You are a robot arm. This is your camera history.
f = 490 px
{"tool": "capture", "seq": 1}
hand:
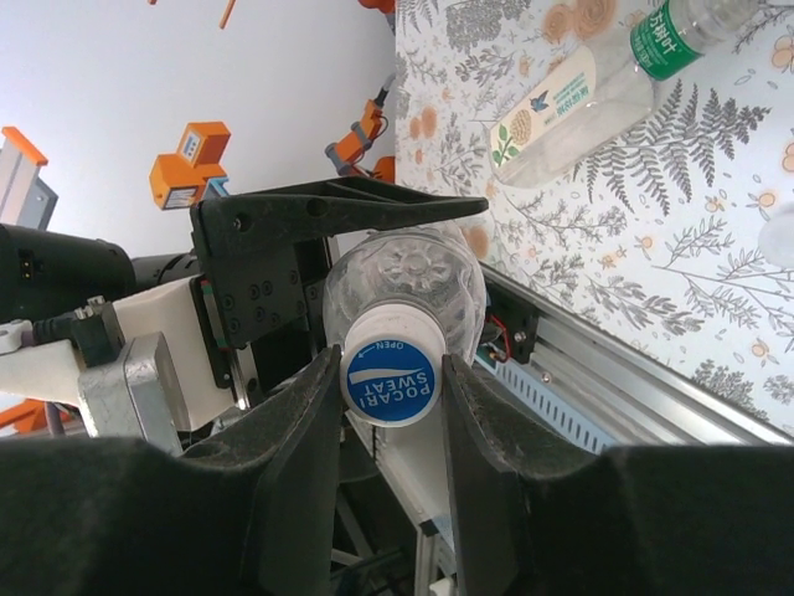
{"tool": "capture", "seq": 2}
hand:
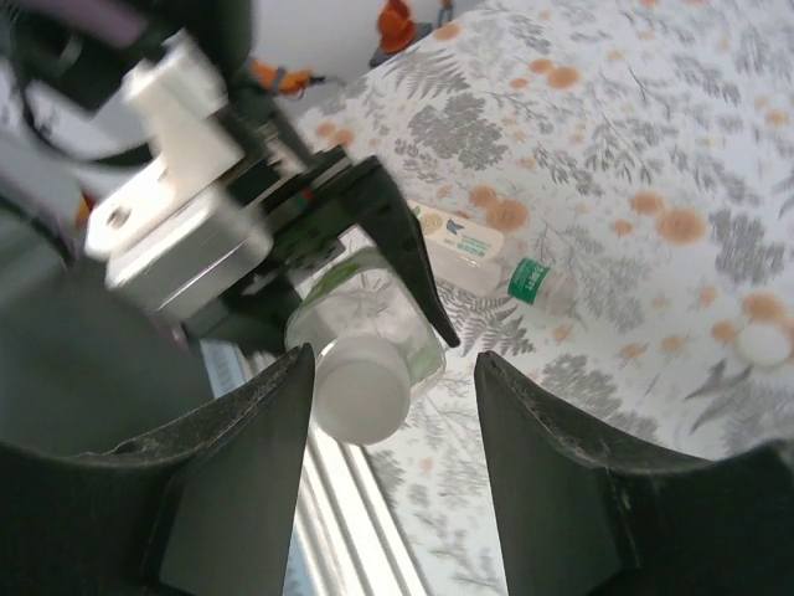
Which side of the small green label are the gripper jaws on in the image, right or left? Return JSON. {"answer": "left"}
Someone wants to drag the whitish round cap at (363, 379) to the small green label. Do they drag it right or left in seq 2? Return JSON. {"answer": "right"}
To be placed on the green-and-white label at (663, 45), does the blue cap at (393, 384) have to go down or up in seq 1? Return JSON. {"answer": "up"}
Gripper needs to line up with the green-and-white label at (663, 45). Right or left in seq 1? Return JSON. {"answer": "right"}
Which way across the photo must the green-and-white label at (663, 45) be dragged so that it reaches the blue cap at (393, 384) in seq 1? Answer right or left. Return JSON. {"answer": "left"}
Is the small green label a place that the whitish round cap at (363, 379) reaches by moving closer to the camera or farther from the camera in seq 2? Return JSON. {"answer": "farther"}
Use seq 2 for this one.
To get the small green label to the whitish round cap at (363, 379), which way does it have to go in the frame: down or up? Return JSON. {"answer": "down"}
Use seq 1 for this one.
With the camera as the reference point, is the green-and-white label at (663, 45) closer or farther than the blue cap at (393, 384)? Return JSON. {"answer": "farther"}
